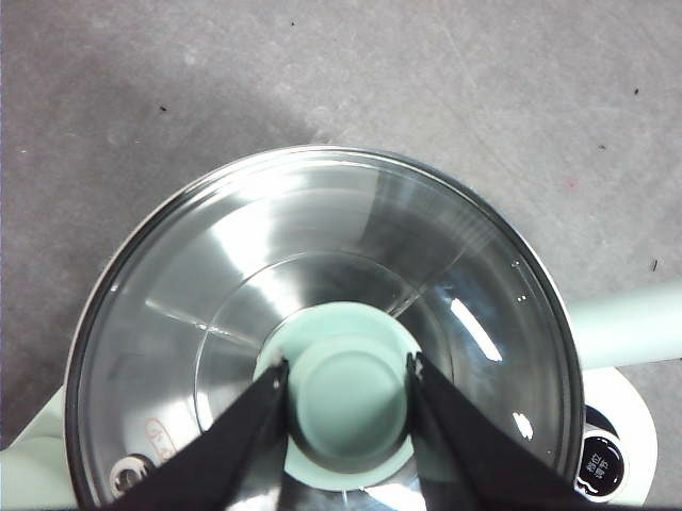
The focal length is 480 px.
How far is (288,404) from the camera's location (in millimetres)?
108

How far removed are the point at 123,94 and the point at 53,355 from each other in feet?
0.540

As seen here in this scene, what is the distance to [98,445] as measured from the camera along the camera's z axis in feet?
0.502

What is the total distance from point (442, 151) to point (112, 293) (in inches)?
8.96

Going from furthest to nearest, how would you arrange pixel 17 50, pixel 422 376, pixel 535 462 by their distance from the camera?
1. pixel 17 50
2. pixel 422 376
3. pixel 535 462

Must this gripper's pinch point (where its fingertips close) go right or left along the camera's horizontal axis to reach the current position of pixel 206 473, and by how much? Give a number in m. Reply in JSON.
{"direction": "left", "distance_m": 0.023}

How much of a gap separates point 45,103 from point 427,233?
262 millimetres

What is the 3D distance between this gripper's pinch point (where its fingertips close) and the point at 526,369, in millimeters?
79

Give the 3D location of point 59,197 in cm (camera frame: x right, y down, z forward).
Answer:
(-17.5, -3.5, 29.4)

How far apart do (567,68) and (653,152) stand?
8.4 cm

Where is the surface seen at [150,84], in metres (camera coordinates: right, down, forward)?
(-0.127, -0.110, 0.311)

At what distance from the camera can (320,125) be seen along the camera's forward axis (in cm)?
31.7

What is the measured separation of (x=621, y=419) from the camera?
24.0cm

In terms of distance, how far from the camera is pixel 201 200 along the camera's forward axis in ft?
0.576

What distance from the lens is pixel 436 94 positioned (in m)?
0.329

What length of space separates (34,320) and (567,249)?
329mm

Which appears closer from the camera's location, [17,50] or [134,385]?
[134,385]

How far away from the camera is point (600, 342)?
18.9 cm

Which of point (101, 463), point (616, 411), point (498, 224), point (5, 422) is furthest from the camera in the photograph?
point (5, 422)

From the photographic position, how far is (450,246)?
0.189m

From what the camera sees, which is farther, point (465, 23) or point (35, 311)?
point (465, 23)

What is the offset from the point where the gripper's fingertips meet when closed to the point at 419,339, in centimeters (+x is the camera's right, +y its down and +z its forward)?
(2.7, 0.4, 7.2)

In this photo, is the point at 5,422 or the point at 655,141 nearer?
the point at 5,422

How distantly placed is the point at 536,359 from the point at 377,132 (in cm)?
19.7

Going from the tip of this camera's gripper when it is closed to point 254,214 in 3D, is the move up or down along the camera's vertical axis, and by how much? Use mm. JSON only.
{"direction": "up", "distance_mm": 46}

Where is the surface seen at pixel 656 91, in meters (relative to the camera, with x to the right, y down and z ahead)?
(0.219, -0.118, 0.346)

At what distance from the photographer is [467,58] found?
335 mm
